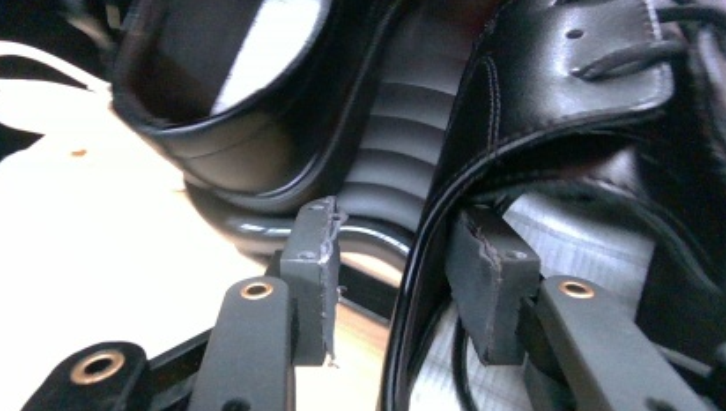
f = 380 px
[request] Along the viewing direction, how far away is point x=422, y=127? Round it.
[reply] 20cm
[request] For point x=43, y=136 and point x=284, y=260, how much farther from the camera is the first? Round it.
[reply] 30cm
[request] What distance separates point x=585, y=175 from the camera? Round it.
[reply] 8cm
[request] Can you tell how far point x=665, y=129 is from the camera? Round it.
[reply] 8cm
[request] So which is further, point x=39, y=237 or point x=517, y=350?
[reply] point x=39, y=237
